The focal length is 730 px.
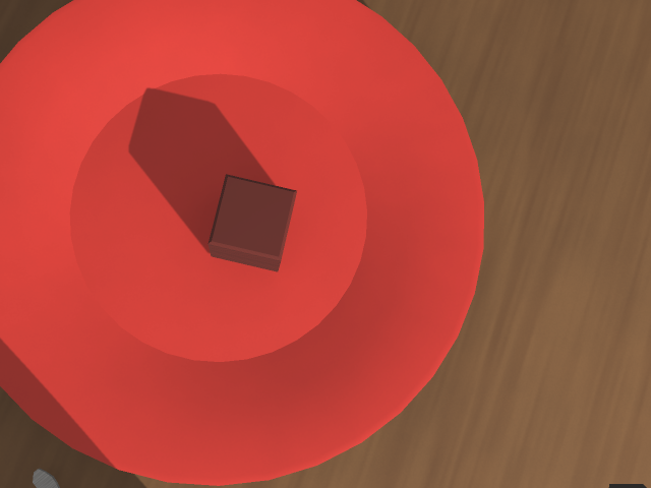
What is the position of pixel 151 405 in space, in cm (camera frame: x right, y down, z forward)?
(-7.3, 6.7, 30.3)

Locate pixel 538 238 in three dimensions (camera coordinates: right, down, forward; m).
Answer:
(0.099, -0.003, 0.348)

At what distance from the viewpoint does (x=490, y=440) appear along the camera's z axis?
327mm

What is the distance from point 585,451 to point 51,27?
30.4 centimetres

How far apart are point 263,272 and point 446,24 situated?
0.505 ft

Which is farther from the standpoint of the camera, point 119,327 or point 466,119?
point 466,119

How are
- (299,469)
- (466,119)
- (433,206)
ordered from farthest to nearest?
(466,119), (433,206), (299,469)

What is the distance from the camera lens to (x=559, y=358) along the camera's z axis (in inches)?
13.30

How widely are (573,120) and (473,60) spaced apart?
0.056 m

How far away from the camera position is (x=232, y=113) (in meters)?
0.340

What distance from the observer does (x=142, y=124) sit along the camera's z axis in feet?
1.097

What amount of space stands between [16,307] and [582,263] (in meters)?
0.254

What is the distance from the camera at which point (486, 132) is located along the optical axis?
1.169 ft

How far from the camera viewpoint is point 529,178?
0.354 metres

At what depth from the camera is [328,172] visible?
339 millimetres

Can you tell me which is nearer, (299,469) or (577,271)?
(299,469)

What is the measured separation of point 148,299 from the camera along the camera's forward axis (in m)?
0.319

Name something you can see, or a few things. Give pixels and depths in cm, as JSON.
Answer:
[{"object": "block", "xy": [251, 223], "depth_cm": 29.9}, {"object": "plate", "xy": [132, 209], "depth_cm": 32.6}]
